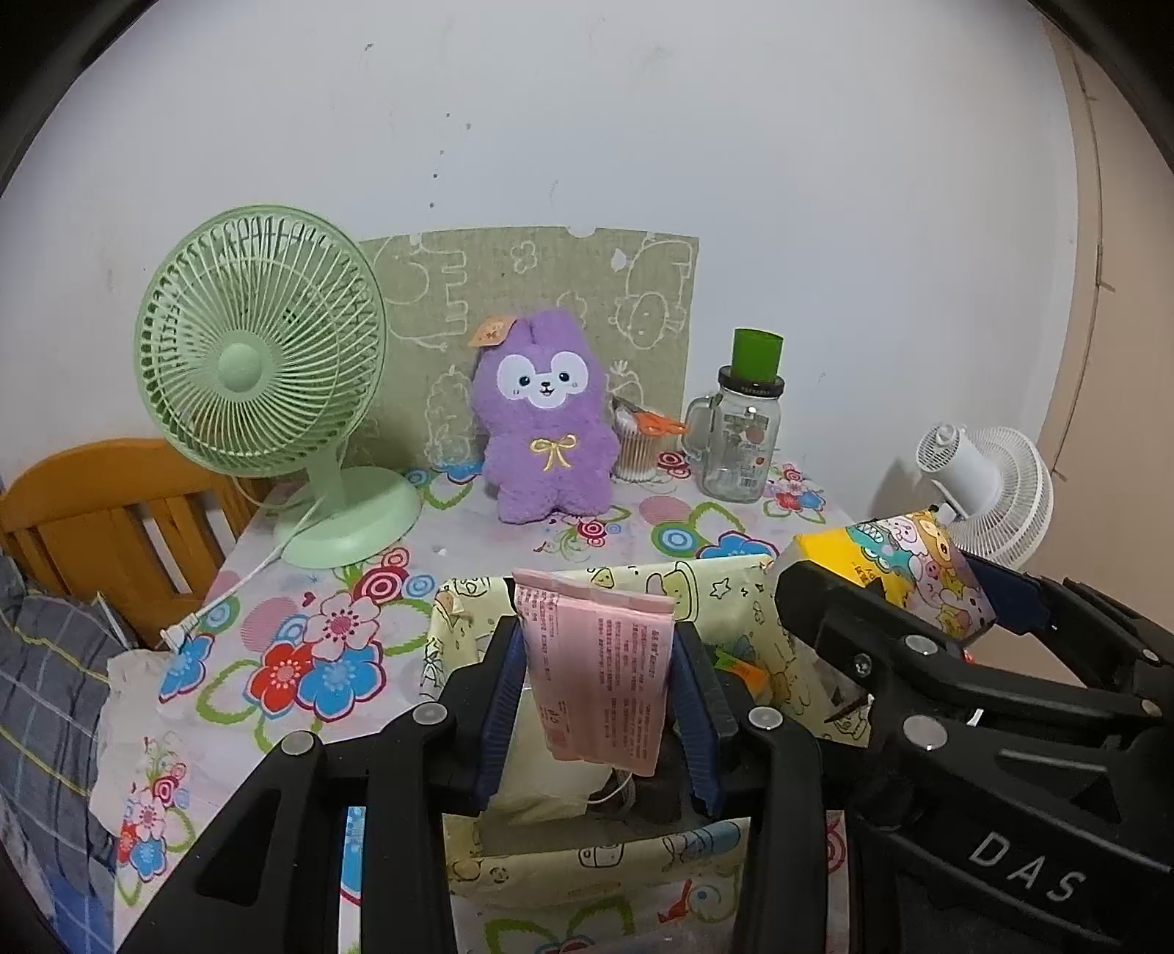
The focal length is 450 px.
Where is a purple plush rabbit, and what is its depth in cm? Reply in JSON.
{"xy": [547, 434], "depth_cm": 41.5}
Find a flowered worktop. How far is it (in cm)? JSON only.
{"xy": [309, 646], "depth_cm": 29.3}
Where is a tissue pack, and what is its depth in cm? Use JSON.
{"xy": [910, 566], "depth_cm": 10.8}
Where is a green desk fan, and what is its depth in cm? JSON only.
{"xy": [261, 368], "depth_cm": 22.9}
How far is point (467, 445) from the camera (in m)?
0.53
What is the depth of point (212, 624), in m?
0.29
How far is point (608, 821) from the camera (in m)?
0.20
